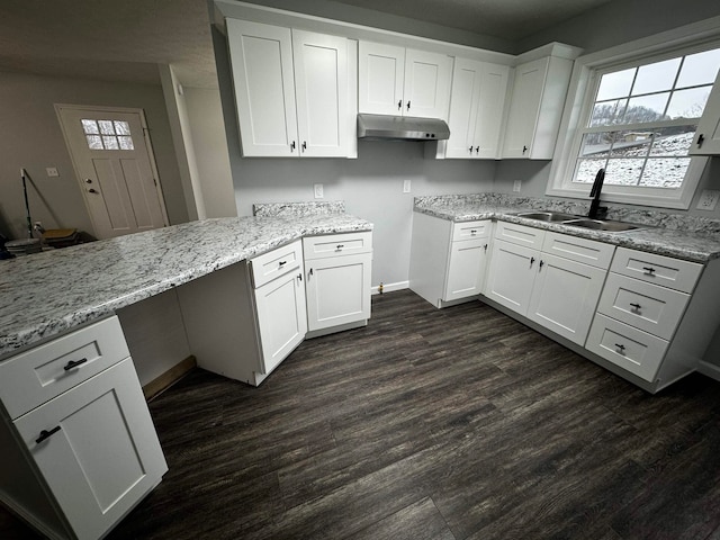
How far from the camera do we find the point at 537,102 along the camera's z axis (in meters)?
2.35

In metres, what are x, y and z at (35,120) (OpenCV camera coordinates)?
(-4.37, -2.01, 3.67)

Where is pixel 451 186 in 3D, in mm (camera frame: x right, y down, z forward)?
(998, -912, 2967)

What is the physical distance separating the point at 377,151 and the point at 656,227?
7.24ft

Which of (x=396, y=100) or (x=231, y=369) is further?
(x=396, y=100)

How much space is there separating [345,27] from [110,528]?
2.89m

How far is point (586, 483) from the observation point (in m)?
1.22

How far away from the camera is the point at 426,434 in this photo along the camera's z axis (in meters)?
1.45

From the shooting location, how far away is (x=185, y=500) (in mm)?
1152

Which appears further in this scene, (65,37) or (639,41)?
(65,37)

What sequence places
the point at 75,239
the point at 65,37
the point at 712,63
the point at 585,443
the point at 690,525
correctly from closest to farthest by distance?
the point at 690,525, the point at 585,443, the point at 712,63, the point at 65,37, the point at 75,239

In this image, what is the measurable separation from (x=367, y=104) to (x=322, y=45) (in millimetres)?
472

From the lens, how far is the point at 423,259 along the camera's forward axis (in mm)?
2846

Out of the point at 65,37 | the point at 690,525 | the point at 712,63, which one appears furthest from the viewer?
the point at 65,37

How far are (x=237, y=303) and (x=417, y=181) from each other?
2.11 metres

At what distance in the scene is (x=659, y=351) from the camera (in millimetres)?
1583

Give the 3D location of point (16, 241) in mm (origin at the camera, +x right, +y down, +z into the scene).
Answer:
(-4472, -373, 3547)

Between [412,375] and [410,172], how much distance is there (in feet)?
6.30

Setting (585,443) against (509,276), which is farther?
(509,276)

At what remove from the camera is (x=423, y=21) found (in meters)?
2.41

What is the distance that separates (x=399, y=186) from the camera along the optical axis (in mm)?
2756

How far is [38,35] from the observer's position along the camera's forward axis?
2510 millimetres

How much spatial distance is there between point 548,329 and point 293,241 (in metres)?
2.13
